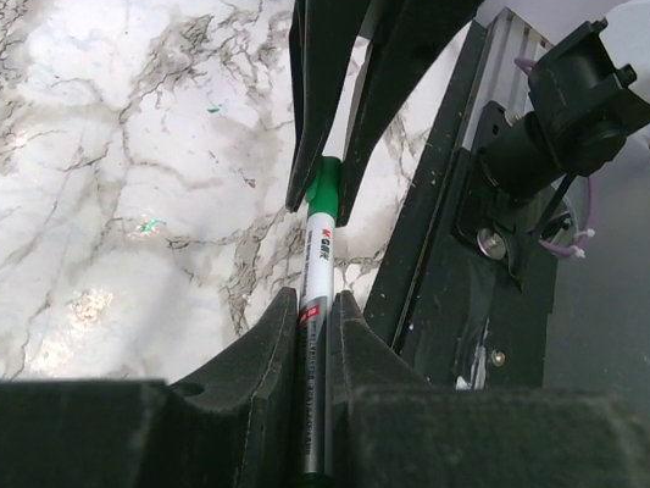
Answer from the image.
Question: What's the 3D distance point 83,86 to point 417,483? Use centimeters.
Answer: About 33.3 centimetres

Question: how far away is the black rail @ 434,262 from the camera in this shot
Use centimeters.
Answer: About 37.2 centimetres

Question: what depth is the green-capped whiteboard marker @ 317,248 at
Use centimeters.
Answer: About 15.5 centimetres

Question: Depth to point 585,179, please. Use centimeters.
Answer: About 53.3 centimetres

Question: Can you tell how far point 329,311 is from the camera? Use centimeters.
Answer: About 12.8 centimetres

